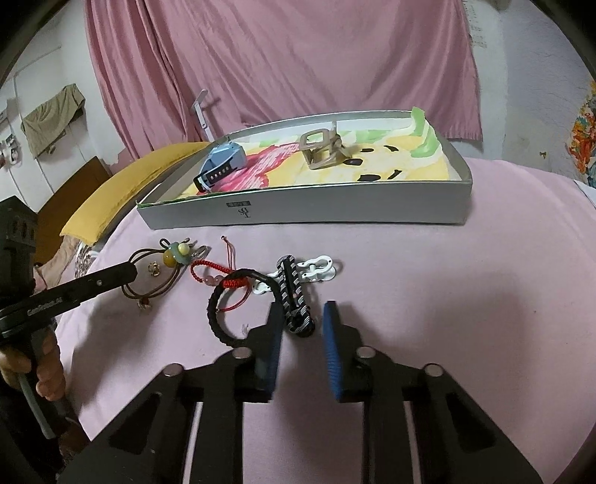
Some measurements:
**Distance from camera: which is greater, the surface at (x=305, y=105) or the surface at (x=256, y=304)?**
The surface at (x=305, y=105) is further away.

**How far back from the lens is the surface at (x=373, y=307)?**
About 4.9 inches from the camera.

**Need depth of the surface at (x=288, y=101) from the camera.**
About 40.1 inches.

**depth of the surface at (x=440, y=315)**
Close to 4.3 inches.

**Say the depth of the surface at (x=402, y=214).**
Estimated at 6.0 inches.

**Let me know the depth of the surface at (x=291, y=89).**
Roughly 37.8 inches from the viewpoint.

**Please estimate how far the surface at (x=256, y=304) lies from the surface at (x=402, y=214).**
Approximately 4.7 inches.

